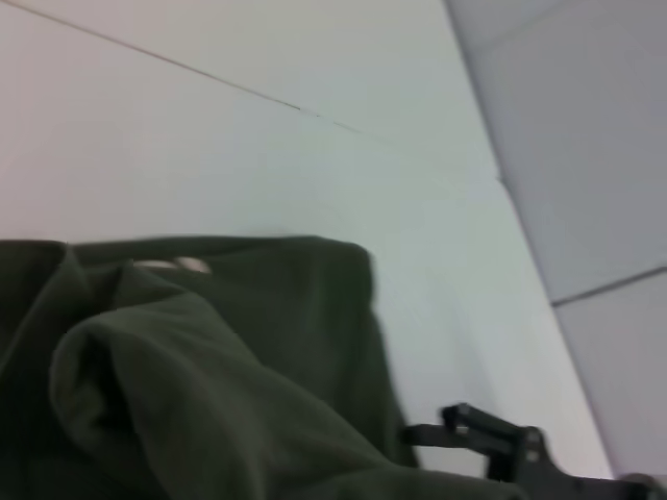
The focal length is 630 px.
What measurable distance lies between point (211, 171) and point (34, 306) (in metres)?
0.160

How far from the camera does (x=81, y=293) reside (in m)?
0.286

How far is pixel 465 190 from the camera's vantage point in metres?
0.754

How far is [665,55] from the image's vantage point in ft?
2.405

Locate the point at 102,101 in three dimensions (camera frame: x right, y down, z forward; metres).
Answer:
(-0.122, -0.084, 0.351)

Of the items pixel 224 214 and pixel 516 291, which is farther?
pixel 516 291

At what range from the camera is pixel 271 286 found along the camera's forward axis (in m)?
0.398

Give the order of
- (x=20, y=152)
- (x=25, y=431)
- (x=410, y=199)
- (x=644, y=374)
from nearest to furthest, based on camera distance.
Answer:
(x=25, y=431) → (x=20, y=152) → (x=410, y=199) → (x=644, y=374)

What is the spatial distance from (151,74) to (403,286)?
0.269 m

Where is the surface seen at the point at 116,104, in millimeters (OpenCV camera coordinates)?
(-117, -84, 358)

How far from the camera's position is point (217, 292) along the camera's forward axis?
0.362 metres

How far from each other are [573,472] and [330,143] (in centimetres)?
44.7

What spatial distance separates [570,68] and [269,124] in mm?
492

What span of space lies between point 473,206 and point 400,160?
159mm

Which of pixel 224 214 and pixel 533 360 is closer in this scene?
pixel 224 214

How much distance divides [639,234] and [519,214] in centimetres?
14.5

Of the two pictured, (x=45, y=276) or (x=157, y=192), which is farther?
(x=157, y=192)

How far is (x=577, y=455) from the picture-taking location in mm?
721

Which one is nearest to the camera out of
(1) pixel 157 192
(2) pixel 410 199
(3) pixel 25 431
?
(3) pixel 25 431

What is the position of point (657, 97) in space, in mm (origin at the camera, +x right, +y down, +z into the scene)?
(380, -181, 738)

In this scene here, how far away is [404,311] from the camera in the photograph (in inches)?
20.80

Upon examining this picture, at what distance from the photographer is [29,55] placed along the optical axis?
0.323 metres

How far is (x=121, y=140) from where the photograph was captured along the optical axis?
350 mm
